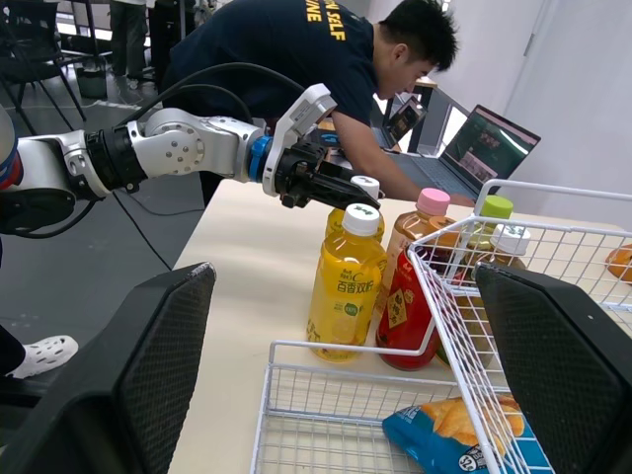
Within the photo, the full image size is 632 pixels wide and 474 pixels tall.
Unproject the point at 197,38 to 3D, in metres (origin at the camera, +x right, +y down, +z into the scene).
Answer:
(-0.286, -0.476, 0.911)

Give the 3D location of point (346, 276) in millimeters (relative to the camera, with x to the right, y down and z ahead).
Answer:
(25, 33, 333)

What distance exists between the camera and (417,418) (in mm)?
287

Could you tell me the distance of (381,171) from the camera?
3.088 feet

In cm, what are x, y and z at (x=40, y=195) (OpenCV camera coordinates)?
(-24.3, -3.8, 33.6)

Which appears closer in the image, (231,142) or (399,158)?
(231,142)

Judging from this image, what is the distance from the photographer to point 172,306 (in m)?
0.073

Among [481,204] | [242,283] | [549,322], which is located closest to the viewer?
[549,322]

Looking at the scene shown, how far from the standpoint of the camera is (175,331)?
0.074m

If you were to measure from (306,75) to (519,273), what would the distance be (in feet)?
3.004

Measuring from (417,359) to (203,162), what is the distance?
0.949 feet

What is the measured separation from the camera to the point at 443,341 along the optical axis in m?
0.180

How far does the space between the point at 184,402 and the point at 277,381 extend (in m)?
0.291

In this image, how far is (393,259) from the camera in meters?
0.400

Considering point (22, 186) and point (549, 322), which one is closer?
point (549, 322)

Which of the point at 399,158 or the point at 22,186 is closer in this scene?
the point at 22,186

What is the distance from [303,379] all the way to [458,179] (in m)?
0.936

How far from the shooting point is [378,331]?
1.300 feet

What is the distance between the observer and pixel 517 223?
234mm

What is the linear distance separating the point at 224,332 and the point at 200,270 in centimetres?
32.5

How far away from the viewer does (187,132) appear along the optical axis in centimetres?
36.8

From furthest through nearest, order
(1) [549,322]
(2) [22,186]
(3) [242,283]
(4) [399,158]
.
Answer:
(4) [399,158], (3) [242,283], (2) [22,186], (1) [549,322]

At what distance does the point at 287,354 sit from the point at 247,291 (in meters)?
0.101
